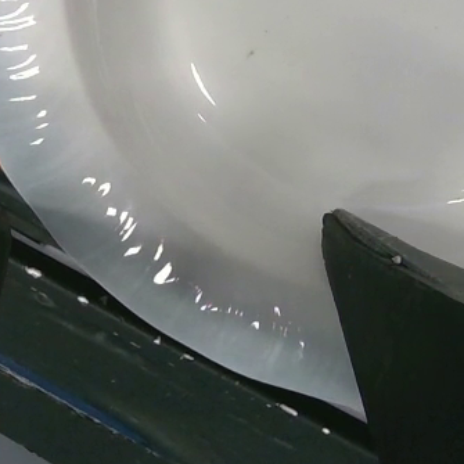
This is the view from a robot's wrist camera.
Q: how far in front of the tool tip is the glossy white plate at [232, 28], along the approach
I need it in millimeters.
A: 39 millimeters.
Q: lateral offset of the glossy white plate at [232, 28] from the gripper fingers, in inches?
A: 0.7 inches to the right.
